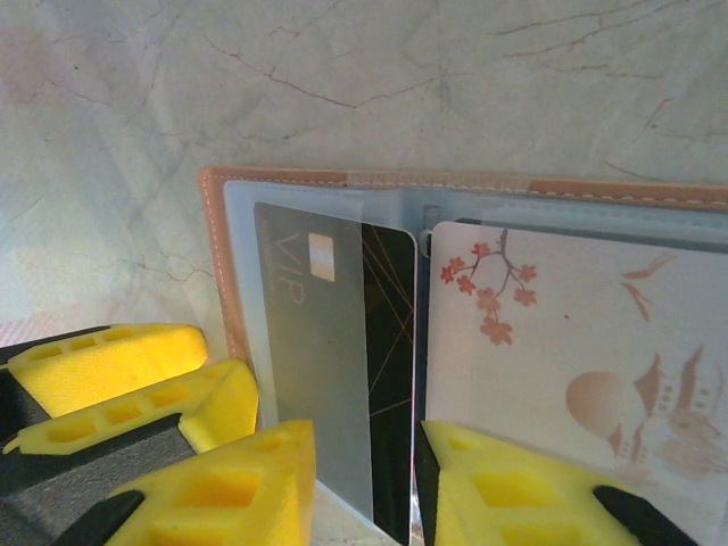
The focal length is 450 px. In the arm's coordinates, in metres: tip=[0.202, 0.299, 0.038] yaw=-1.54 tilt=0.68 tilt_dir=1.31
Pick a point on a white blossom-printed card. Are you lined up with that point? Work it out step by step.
White blossom-printed card: pixel (569, 365)
Spot straight below the gripper: (408, 407)
Gap right in the image ≈ 0.033 m
Gap up in the image ≈ 0.020 m
Image right, in the arm's axes = (cos(yaw), sin(yaw)) = (cos(-1.54), sin(-1.54)) = (0.031, -1.000)
Image up, in the arm's axes = (-sin(yaw), cos(yaw)) = (1.000, 0.031)
Move = gap right * image right + gap up * image up = 0.033 * (0.031, -1.000) + 0.020 * (1.000, 0.031) = (0.021, -0.032) m
Target = tip + move = (0.202, 0.299) + (0.021, -0.032) = (0.223, 0.267) m
Length of the move = sqrt(0.021^2 + (-0.032)^2) = 0.038 m
Lined up (within 0.02 m)? 0.038 >= 0.02, so no
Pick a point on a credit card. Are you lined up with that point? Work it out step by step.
Credit card: pixel (387, 365)
Spot straight below the gripper: (408, 407)
Gap right in the image ≈ -0.007 m
Gap up in the image ≈ 0.009 m
Image right, in the arm's axes = (cos(yaw), sin(yaw)) = (cos(-1.54), sin(-1.54)) = (0.031, -1.000)
Image up, in the arm's axes = (-sin(yaw), cos(yaw)) = (1.000, 0.031)
Move = gap right * image right + gap up * image up = -0.007 * (0.031, -1.000) + 0.009 * (1.000, 0.031) = (0.009, 0.007) m
Target = tip + move = (0.202, 0.299) + (0.009, 0.007) = (0.211, 0.306) m
Length of the move = sqrt(0.009^2 + 0.007^2) = 0.011 m
Lined up (within 0.02 m)? 0.011 < 0.02, so yes
